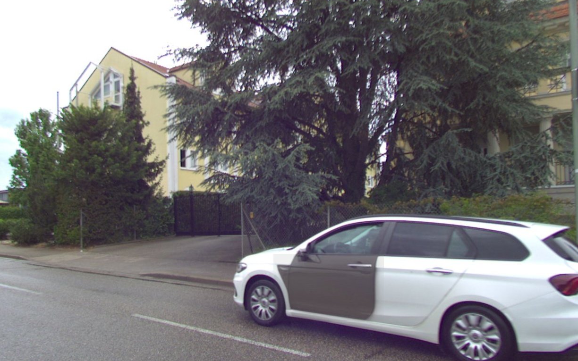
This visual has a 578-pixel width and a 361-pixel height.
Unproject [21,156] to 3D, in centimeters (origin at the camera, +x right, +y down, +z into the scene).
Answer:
(-2668, -239, 4471)

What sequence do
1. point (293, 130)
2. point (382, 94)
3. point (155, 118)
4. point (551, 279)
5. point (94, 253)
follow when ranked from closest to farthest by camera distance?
1. point (551, 279)
2. point (382, 94)
3. point (293, 130)
4. point (94, 253)
5. point (155, 118)

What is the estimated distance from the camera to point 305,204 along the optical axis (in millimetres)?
11466

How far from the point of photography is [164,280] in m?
10.9

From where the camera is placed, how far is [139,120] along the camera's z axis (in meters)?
22.2

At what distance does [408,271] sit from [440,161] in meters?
7.98

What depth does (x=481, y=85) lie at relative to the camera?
478 inches

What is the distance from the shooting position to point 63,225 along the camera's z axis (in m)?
18.1

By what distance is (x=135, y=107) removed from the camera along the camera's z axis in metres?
22.1

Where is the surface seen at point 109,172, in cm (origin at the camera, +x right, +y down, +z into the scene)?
(-724, -31, 1841)

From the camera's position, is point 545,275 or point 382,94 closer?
point 545,275

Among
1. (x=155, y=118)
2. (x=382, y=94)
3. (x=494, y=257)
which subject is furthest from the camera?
(x=155, y=118)

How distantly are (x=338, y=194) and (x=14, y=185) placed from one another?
37231 mm

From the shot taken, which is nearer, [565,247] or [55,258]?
[565,247]

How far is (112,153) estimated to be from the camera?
1865 centimetres

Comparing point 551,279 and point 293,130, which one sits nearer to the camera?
point 551,279

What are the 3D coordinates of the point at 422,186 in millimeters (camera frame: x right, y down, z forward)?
(3803, 183, 13998)

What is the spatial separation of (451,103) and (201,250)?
919 centimetres

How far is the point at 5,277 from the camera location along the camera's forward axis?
426 inches

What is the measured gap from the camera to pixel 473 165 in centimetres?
1326

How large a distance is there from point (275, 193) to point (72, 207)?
1017 cm

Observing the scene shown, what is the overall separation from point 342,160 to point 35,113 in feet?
127

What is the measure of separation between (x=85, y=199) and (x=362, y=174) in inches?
418
